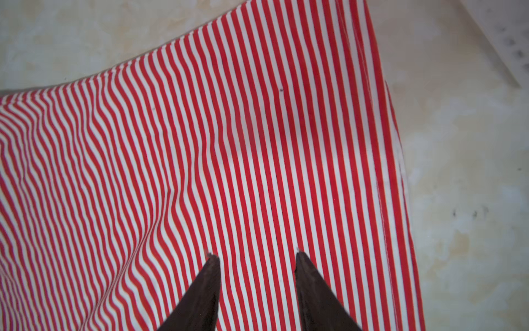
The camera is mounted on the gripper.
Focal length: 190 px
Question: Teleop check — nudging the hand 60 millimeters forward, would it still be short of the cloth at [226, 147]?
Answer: Yep

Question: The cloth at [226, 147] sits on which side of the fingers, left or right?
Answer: Left

